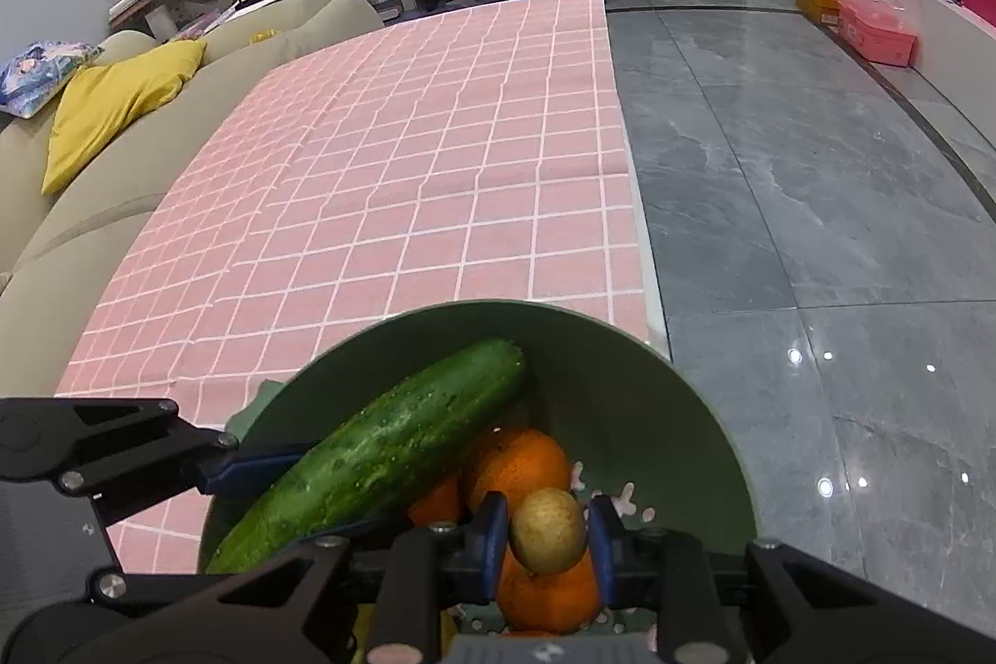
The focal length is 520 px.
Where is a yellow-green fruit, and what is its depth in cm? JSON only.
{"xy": [547, 522], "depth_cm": 13.3}
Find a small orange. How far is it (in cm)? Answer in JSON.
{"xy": [512, 462], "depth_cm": 20.7}
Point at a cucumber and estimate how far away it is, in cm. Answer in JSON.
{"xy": [404, 441], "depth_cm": 17.0}
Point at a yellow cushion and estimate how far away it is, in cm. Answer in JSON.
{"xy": [172, 66], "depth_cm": 82.8}
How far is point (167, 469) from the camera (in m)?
0.128
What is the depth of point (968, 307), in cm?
71.8
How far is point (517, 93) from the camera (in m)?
0.467
